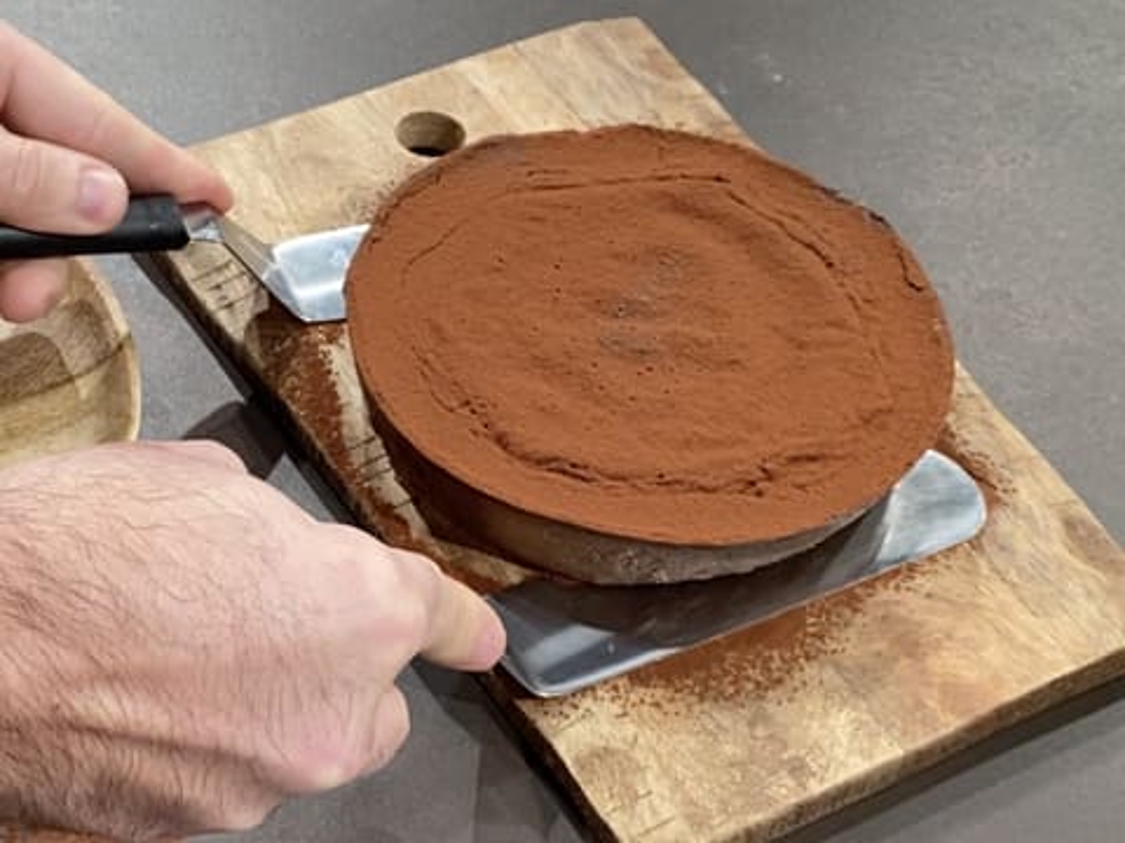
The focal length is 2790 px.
Operator: the depth at the metal offset spatula near <727, 602> (centimeters)? Return JSON.
Robot: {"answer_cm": 91.7}
Operator: Could you estimate how far the round chocolate cake near <648, 338> is from the camera (centimeters)? Return JSON.
Robot: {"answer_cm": 93.6}
Operator: Nearer to camera: the point at <118, 530>, or the point at <1001, 425>? Return JSON.
Robot: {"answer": "point at <118, 530>"}
Operator: Is the gap between the camera and the point at <15, 394> smaller than 200 cm? Return JSON.
Robot: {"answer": true}
Operator: I'm wondering how far the round chocolate cake near <648, 338> is from the metal offset spatula near <727, 602>. Give it in centimeters. Return JSON.
Robot: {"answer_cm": 9.3}
Operator: i need the depth for the point at <315, 197>
Give it in centimeters. Return JSON.
Robot: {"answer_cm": 104.6}
Operator: Distance between the point at <315, 197> and the point at <118, 530> please
Give it in centimeters. Return JSON.
Robot: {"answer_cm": 29.6}
Operator: how far between the point at <15, 394> and the point at <1001, 425>
Give it in centimeters. Return JSON.
Robot: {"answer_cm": 34.4}
